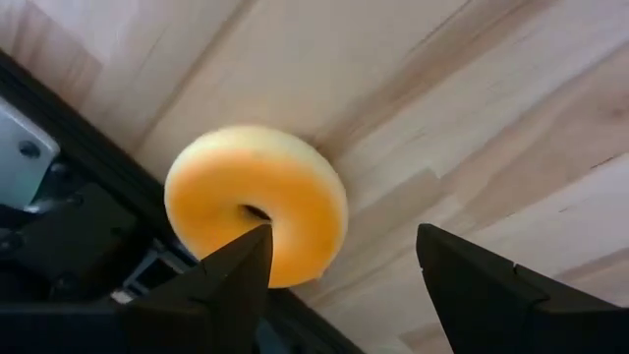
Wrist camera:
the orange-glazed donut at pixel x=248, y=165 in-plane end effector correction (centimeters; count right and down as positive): (-3.4, -2.2)
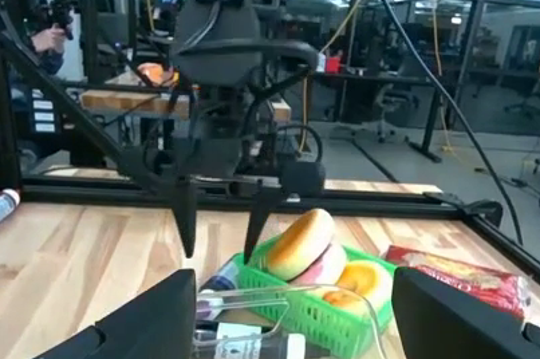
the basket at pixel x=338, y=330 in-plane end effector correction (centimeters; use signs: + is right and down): (+5.5, +17.1)
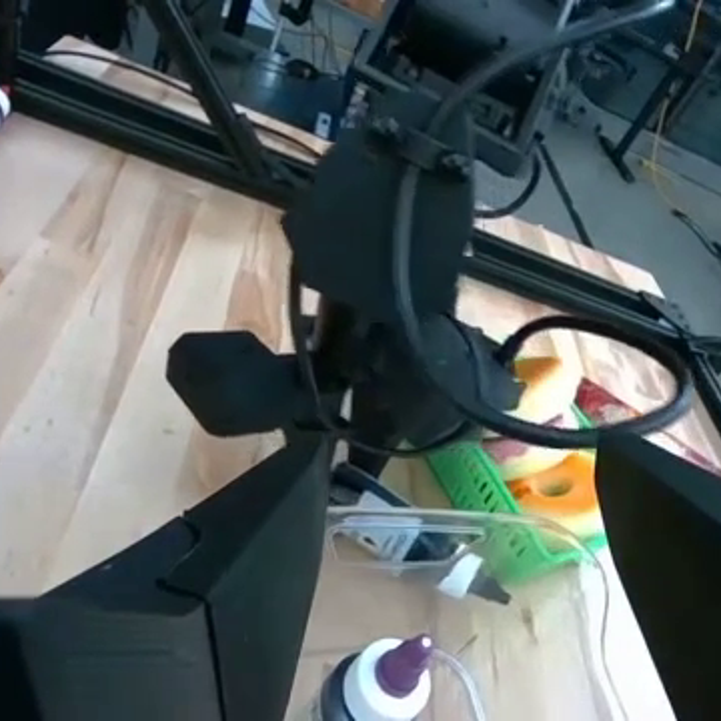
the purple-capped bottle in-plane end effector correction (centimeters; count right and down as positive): (-2.4, +12.4)
